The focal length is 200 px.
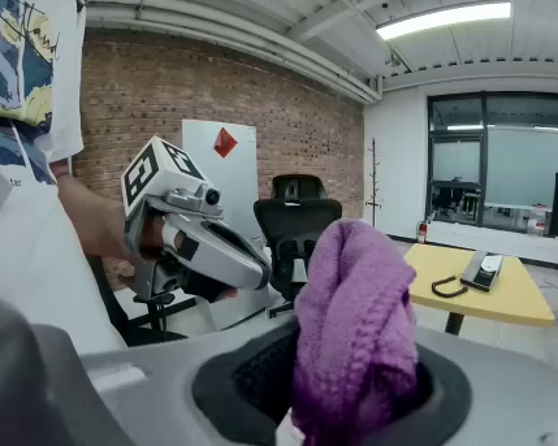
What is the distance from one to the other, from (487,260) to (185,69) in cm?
231.5

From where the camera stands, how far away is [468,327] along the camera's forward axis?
3.041ft

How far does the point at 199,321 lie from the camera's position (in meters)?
1.53

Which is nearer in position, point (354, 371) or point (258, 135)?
point (354, 371)

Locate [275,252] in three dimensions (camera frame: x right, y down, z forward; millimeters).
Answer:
(-26, 179, 1195)

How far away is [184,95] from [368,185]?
9.403ft

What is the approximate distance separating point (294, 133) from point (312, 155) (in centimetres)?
37.3

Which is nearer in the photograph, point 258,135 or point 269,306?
point 269,306

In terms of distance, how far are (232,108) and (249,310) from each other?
5.703 feet

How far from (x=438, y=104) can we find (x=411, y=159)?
3.374 feet

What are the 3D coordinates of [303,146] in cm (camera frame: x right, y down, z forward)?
(26.8, -92.0, 227.2)

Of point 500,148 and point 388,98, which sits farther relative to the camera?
point 388,98

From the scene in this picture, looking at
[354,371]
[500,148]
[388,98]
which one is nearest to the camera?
[354,371]

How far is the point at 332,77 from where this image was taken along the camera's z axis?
2020 millimetres

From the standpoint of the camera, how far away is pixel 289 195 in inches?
38.06

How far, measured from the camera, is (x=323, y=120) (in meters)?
2.38

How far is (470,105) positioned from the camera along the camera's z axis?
1.72 meters

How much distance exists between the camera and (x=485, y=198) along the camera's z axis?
1786 mm

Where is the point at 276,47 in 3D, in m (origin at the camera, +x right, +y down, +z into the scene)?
(-0.124, -1.651, 1.547)

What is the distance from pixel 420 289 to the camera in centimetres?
51.2

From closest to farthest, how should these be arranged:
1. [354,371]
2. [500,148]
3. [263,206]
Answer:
[354,371] → [263,206] → [500,148]

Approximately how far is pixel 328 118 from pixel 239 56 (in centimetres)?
135.2

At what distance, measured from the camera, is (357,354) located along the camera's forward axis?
6.1 cm
